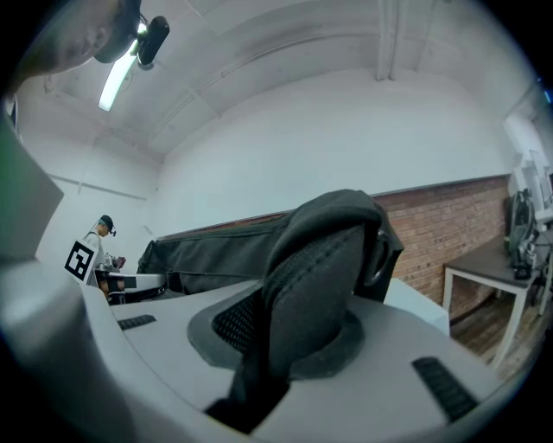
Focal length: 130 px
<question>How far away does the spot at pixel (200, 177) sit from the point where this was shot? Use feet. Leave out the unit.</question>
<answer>5</answer>
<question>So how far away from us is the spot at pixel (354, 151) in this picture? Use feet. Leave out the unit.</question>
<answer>3</answer>
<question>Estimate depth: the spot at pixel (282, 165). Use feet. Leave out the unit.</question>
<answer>4</answer>
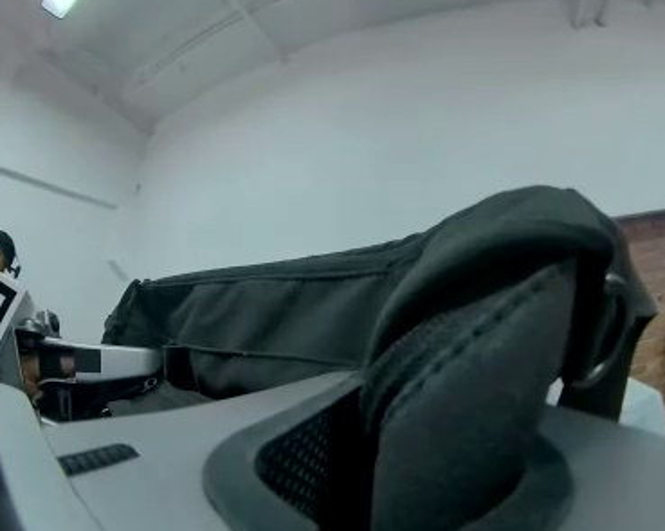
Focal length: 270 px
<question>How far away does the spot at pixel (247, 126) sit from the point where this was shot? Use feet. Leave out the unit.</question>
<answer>6</answer>
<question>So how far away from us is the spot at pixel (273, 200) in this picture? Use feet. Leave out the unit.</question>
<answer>5</answer>
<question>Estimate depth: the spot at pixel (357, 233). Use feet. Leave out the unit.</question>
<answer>5</answer>
